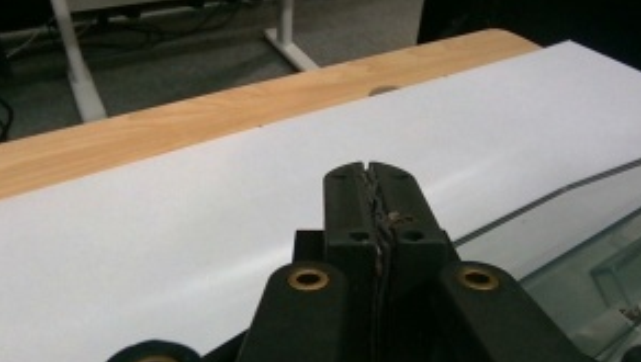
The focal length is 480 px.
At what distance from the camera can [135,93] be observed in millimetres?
1600

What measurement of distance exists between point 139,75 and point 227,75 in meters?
0.31

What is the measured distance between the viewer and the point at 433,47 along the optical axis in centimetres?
56.4

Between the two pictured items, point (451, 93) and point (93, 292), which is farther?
point (451, 93)

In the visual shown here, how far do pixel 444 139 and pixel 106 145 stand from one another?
0.27 metres

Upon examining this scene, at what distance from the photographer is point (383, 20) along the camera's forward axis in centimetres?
221.0

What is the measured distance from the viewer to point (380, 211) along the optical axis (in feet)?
0.30

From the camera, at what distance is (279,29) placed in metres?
1.80

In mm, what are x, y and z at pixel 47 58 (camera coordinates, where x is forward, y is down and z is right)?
(1724, -445, -990)

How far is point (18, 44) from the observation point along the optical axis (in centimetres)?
162.7

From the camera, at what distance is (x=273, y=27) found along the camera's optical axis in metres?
2.06

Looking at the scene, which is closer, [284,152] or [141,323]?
[141,323]

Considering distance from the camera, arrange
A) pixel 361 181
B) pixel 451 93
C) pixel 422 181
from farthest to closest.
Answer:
pixel 451 93 → pixel 422 181 → pixel 361 181

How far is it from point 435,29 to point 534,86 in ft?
3.58

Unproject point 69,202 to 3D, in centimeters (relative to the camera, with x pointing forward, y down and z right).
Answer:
(30.2, 1.4, -16.0)

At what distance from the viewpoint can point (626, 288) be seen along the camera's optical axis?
0.396 ft

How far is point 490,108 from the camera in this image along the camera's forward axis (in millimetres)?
425

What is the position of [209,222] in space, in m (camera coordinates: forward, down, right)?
(0.296, 0.026, -0.069)

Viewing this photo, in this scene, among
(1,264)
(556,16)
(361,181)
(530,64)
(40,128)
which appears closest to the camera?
(361,181)

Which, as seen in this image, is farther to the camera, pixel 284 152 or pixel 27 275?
pixel 284 152

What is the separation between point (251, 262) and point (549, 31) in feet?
3.30

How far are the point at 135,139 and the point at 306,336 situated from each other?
0.37 metres

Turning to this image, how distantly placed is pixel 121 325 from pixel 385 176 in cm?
19.1
